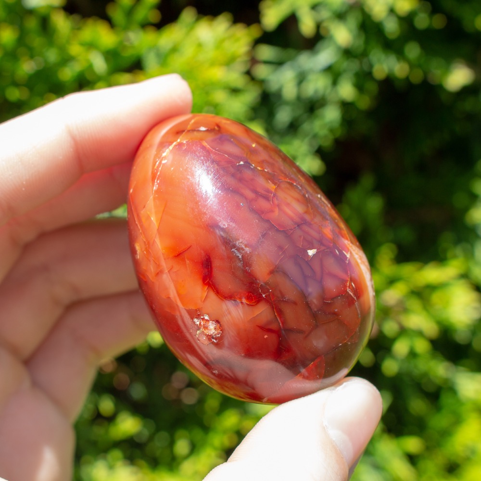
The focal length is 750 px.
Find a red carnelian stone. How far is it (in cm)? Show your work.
Position in the image: (246, 260)
Edge pixels: (161, 123), (322, 386)
Size in pixels = sqrt((322 - 161)**2 + (386 - 123)**2) = 308 px
Actual size ~ 6.0 cm
Depth = focal length * actual size / size in pixels = 750 * 6.0 / 308 = 14.6 cm
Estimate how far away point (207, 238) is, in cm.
14.3
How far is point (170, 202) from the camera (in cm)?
14.6
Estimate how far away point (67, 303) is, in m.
0.211
